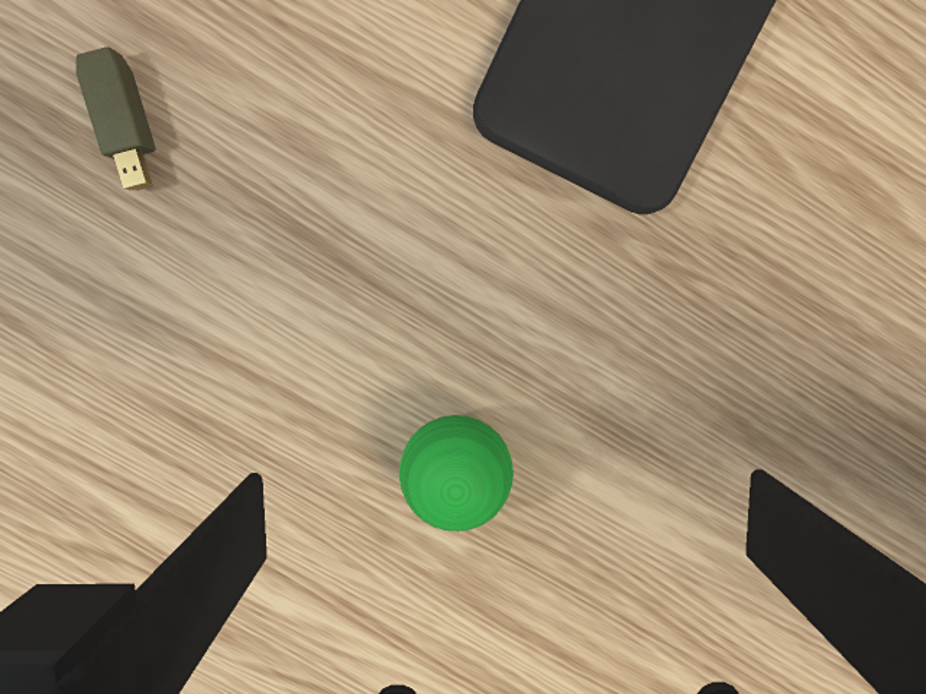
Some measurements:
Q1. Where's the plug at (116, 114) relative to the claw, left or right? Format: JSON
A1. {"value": "left"}

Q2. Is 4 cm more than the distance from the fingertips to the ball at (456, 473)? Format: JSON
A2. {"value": false}

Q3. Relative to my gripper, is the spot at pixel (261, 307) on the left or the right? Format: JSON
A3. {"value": "left"}

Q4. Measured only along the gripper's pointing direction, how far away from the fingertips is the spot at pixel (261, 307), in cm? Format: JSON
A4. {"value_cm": 9.3}

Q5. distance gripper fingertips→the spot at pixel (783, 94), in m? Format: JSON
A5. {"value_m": 0.182}

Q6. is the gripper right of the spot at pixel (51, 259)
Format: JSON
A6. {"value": true}

